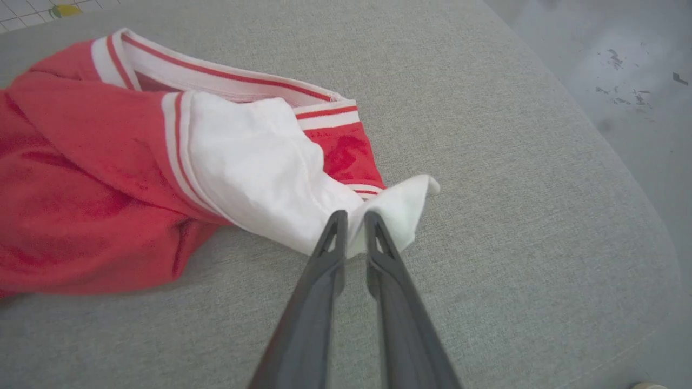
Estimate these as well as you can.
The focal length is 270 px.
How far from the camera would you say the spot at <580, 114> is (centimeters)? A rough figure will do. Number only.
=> 22
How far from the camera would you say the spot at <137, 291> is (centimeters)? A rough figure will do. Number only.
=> 15
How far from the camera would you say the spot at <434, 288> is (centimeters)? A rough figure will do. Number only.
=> 16
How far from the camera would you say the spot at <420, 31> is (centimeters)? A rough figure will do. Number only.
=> 27
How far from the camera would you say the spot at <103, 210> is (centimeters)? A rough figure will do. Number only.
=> 13
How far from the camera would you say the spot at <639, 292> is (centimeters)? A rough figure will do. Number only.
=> 16
